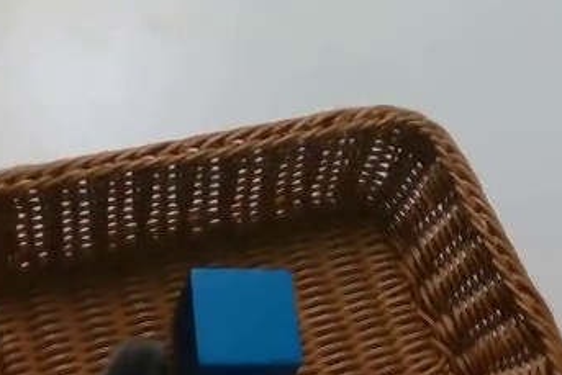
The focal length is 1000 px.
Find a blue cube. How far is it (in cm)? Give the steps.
Pixel: (241, 333)
Edge pixels: (174, 338), (300, 338)
Size in the image = 300 - 174 = 126 px
Actual size: about 6.4 cm
Depth = focal length * actual size / size in the image = 1000 * 6.4 / 126 = 50.8 cm
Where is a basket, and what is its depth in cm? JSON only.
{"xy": [477, 284], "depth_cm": 53.9}
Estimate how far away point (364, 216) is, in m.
0.588
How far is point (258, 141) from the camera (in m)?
0.533
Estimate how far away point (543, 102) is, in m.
0.691
